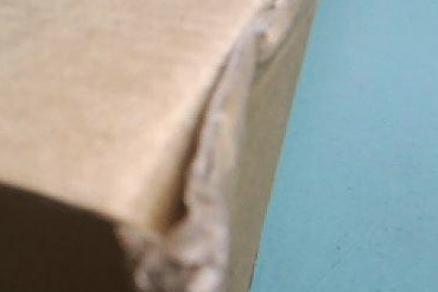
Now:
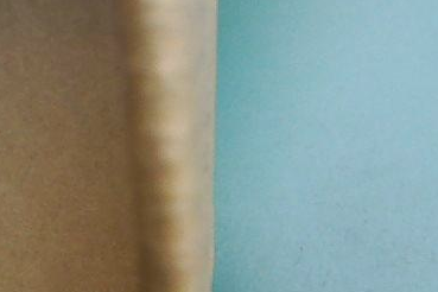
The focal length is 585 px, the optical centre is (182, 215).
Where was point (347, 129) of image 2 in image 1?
[366, 103]
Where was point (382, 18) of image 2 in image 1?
[389, 8]
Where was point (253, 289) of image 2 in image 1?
[261, 277]
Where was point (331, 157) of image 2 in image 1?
[351, 129]
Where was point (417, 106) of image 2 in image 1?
out of view
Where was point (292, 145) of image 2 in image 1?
[300, 115]
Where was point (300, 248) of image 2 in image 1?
[324, 228]
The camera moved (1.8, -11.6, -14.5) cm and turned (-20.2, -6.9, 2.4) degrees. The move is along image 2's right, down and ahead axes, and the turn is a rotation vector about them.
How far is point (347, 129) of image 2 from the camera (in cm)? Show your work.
Same point in image 1: (366, 103)
Lens distortion: small
Corrected for the turn = (366, 103) rotated by (20.2, 6.9, -2.4) degrees = (472, -162)
Parallax in y = -162 - 129 = -291 px
Pixels from centre = -162 - 215 = -377 px
Depth = (focal length * move down - pixels from centre * move ahead) / parallax = (585 * (-11.6) - (-377) * (-14.5)) / (-291) = (-6786 - 5466.5) / (-291) = -12252.5 / (-291) = 42.1 cm
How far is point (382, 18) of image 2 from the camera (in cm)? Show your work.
Same point in image 1: (389, 8)
Lens distortion: small
Corrected for the turn = (389, 8) rotated by (20.2, 6.9, -2.4) degrees = (517, -309)
Parallax in y = -309 - 18 = -327 px
Pixels from centre = -309 - 215 = -524 px
Depth = (focal length * move down - pixels from centre * move ahead) / parallax = (585 * (-11.6) - (-524) * (-14.5)) / (-327) = (-6786 - 7598) / (-327) = -14384 / (-327) = 44.0 cm
